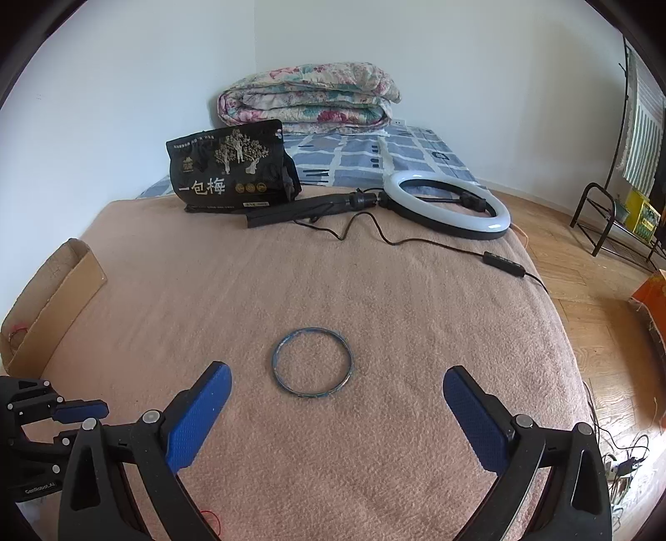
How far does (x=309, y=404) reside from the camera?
191mm

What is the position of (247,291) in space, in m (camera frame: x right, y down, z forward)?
(-0.099, 0.002, 0.279)

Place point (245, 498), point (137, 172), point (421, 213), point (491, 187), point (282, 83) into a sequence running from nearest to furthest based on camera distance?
point (245, 498) → point (421, 213) → point (137, 172) → point (282, 83) → point (491, 187)

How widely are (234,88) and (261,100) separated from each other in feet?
0.43

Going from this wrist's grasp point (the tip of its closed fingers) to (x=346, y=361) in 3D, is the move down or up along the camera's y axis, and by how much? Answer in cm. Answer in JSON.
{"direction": "down", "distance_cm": 2.6}

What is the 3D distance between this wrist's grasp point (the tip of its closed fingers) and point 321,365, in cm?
9.2

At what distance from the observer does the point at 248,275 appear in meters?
0.30

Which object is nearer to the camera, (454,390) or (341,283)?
(454,390)

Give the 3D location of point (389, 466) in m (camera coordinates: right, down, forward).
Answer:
(0.040, 0.129, 0.153)

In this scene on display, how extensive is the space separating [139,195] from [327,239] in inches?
26.96

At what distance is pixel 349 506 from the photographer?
0.13 metres

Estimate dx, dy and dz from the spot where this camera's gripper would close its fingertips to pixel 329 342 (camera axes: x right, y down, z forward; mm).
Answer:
(-6, 12, 103)

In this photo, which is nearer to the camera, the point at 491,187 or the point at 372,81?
the point at 372,81

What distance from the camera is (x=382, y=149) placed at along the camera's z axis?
0.73 meters

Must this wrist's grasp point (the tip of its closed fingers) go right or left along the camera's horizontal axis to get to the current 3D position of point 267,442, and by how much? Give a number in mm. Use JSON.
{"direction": "left", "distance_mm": 53}

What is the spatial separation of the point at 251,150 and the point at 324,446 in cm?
38.6

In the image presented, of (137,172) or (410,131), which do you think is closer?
(137,172)

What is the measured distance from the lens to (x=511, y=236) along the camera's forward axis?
374 millimetres

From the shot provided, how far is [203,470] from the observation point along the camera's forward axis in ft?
0.47

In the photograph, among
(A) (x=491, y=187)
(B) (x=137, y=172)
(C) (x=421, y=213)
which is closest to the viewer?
(C) (x=421, y=213)

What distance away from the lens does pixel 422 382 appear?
201mm

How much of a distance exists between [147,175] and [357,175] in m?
0.68

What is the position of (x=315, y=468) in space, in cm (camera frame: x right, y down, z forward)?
(-1.4, 13.0, 15.4)

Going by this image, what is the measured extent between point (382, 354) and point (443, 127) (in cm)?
146.0

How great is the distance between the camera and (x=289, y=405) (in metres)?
0.19

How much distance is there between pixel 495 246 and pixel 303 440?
37.5cm

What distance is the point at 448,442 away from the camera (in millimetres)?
162
